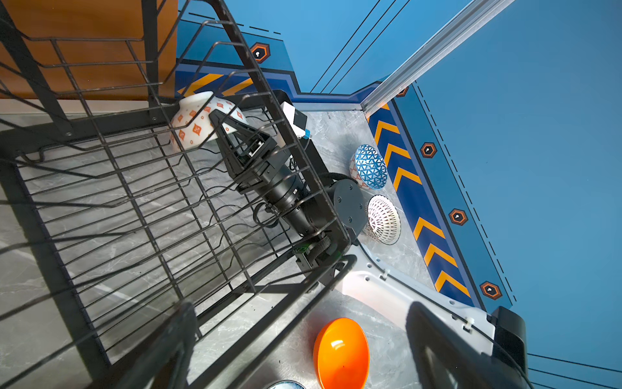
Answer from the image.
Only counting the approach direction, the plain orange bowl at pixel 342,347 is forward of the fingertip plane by 17.7 centimetres.
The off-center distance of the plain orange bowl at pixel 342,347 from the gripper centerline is 7.5 centimetres to the right.
